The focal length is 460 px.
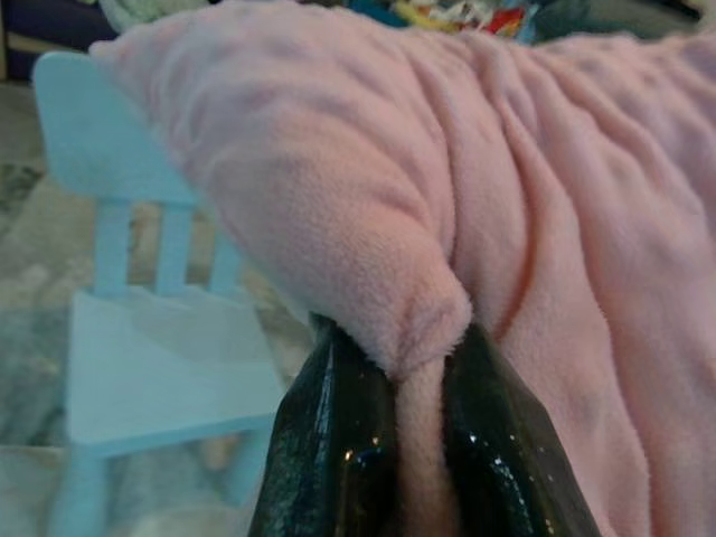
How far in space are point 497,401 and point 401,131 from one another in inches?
2.23

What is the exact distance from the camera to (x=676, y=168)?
0.420 feet

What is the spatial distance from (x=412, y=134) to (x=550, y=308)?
1.82 inches

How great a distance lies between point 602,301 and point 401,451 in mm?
68

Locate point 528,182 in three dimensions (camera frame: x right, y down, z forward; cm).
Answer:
(4.1, -2.1, 11.2)

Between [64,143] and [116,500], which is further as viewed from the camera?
[116,500]

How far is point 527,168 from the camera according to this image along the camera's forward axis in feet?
0.373

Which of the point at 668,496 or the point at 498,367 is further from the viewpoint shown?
the point at 668,496

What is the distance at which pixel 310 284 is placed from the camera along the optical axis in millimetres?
72

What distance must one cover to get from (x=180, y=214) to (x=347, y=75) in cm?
70.0

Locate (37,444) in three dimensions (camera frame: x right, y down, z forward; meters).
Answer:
(-0.603, 0.327, 0.834)

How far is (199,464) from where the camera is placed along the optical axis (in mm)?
904

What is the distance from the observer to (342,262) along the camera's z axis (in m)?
0.068

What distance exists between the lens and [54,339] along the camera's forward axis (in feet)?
3.181

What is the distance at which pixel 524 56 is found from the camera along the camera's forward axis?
14.3 cm

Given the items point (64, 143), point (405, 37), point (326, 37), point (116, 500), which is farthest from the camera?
point (116, 500)

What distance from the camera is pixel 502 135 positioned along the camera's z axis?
0.118m

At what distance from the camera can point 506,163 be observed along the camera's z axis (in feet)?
0.363

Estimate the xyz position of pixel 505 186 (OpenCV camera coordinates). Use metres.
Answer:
(0.034, -0.019, 0.106)

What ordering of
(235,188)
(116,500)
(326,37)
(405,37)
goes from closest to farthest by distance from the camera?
1. (235,188)
2. (326,37)
3. (405,37)
4. (116,500)

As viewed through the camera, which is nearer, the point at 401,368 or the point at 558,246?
the point at 401,368

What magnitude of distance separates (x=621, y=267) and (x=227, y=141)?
3.71 inches

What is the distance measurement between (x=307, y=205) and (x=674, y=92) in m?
0.138
